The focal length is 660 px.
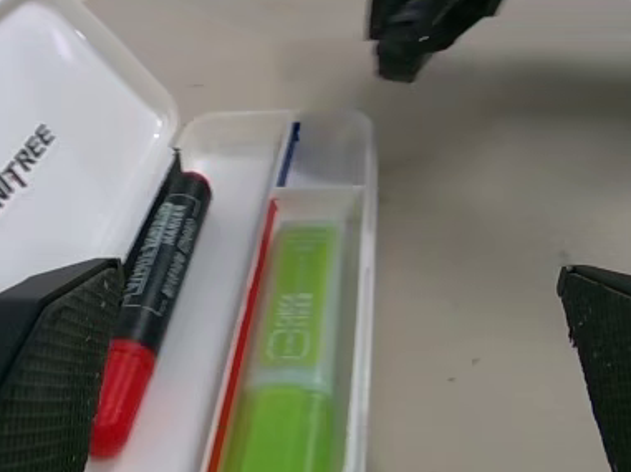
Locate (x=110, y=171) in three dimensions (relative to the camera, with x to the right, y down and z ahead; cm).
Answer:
(-8.0, -2.5, 25.3)

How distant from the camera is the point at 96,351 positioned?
0.091 meters

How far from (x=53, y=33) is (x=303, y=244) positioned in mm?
132

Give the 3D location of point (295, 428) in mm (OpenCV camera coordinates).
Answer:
(-6, 52, 176)

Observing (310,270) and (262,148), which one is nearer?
(310,270)

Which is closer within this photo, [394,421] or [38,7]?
[394,421]

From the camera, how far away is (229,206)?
0.907 feet

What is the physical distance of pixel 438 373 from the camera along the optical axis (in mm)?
204

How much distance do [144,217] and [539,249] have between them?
0.485 ft

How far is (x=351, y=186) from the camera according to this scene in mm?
255

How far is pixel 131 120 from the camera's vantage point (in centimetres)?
27.6

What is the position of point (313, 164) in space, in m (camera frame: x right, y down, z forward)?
(-0.001, -0.031, 0.285)

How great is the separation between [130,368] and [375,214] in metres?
0.110

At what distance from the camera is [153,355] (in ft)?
0.671

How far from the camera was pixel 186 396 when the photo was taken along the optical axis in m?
0.207

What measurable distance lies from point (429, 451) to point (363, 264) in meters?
0.068

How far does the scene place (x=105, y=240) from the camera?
0.766ft

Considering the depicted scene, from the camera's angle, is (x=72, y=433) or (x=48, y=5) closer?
(x=72, y=433)

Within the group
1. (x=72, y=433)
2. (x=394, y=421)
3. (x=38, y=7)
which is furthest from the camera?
(x=38, y=7)

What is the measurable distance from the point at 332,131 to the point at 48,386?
0.238 meters

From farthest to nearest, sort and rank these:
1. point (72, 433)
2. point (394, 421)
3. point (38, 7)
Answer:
1. point (38, 7)
2. point (394, 421)
3. point (72, 433)

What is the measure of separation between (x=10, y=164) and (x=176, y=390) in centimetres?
9.3

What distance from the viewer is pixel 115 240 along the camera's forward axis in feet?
0.767
